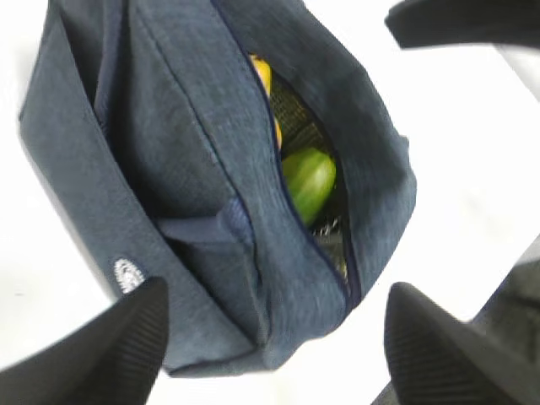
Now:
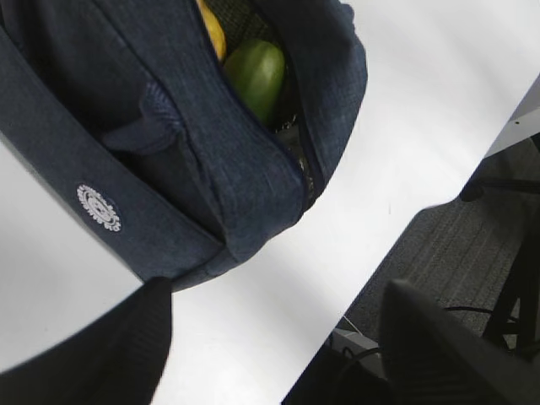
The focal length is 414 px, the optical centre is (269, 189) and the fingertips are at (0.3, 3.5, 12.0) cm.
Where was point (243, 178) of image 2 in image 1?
[296, 297]
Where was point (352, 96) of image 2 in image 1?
[399, 221]
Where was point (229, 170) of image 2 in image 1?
[285, 288]
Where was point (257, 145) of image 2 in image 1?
[308, 261]
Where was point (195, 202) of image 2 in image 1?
[237, 303]
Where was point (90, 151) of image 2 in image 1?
[144, 233]
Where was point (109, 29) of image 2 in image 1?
[206, 144]
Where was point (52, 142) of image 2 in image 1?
[105, 214]
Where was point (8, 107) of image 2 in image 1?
[71, 172]
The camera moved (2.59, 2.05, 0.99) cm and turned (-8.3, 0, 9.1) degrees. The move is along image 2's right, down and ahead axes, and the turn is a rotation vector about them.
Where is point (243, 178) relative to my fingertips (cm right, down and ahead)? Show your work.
Match in image 1: (296, 297)
Lens distortion: small
Without the rotation = (296, 297) rotated by (8.3, 0, -9.1) degrees = (307, 230)
Shift in x = 307 - 243 = 64 px
Pixels from centre = 307 - 269 = 38 px
Depth = (focal length * move right - pixels from centre * move ahead) / shift = (414 * 2.59 - 38 * 0.99) / 64 = (1072.26 - 37.62) / 64 = 1034.64 / 64 = 16.2 cm
Right of the camera = (x - centre x) * depth / focal length = (243 - 269) * 16.2 / 414 = -1.0 cm
Down from the camera = (y - centre y) * depth / focal length = (178 - 189) * 16.2 / 414 = -0.4 cm
Offset = (right, down, depth) - fingertips = (-1.0, -0.4, 16.2) - (0.3, 3.5, 12.0) = (-1.3, -3.9, 4.2) cm
Between the fingers? no
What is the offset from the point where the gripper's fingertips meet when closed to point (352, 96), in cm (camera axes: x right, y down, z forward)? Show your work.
Match in image 1: (399, 221)
Lens distortion: small
Without the rotation = (399, 221) rotated by (8.3, 0, -9.1) degrees = (398, 140)
Shift in x = 398 - 352 = 46 px
Pixels from centre = 398 - 269 = 129 px
Depth = (focal length * move right - pixels from centre * move ahead) / shift = (414 * 2.59 - 129 * 0.99) / 46 = (1072.26 - 127.71) / 46 = 944.55 / 46 = 20.5 cm
Right of the camera = (x - centre x) * depth / focal length = (352 - 269) * 20.5 / 414 = 4.1 cm
Down from the camera = (y - centre y) * depth / focal length = (96 - 189) * 20.5 / 414 = -4.6 cm
Offset = (right, down, depth) - fingertips = (4.1, -4.6, 20.5) - (0.3, 3.5, 12.0) = (3.8, -8.1, 8.5) cm
Between the fingers? no
